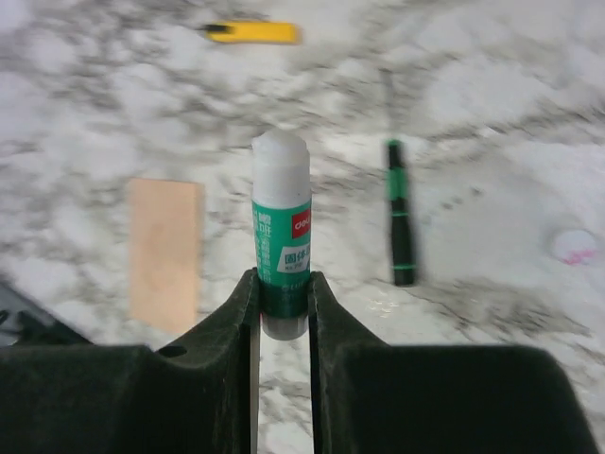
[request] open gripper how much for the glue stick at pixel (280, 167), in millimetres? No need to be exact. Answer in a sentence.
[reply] To grasp the glue stick at pixel (280, 167), the gripper must open about 17 millimeters.
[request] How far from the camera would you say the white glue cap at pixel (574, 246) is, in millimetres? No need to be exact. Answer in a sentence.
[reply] The range from the camera to the white glue cap at pixel (574, 246) is 193 millimeters.
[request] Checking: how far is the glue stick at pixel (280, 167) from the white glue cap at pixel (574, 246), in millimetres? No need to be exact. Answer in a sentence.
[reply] The actual distance between the glue stick at pixel (280, 167) and the white glue cap at pixel (574, 246) is close to 177 millimeters.
